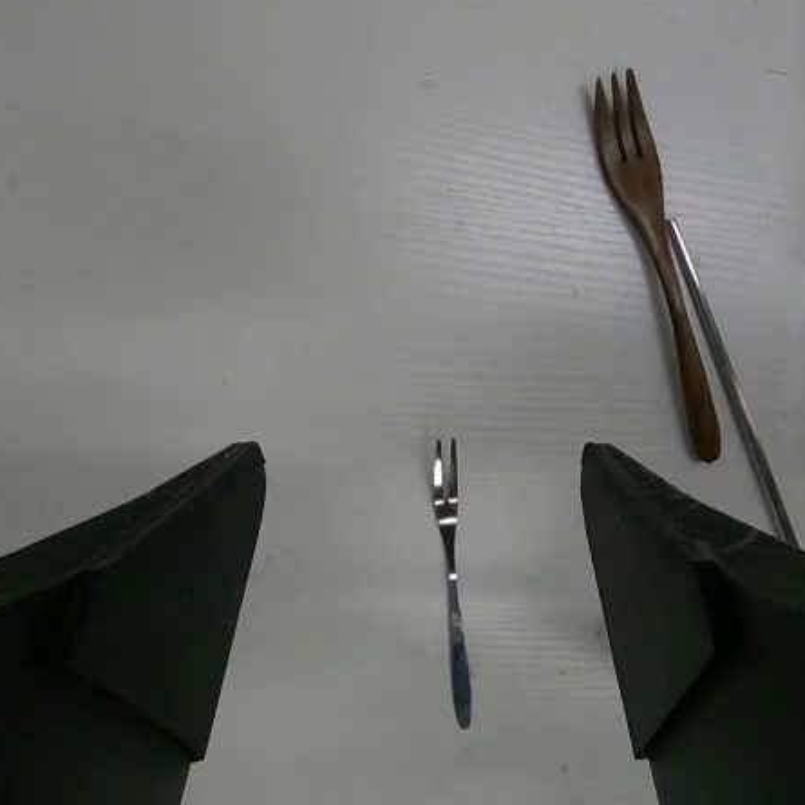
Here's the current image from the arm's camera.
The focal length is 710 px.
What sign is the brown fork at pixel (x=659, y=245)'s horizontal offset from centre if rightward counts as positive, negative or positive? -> positive
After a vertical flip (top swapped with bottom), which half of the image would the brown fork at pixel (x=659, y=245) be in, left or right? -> right
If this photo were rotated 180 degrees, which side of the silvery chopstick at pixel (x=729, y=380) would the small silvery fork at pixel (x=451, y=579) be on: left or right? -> right
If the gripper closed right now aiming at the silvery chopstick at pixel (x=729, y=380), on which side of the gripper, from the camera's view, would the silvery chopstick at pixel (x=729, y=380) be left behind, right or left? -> right
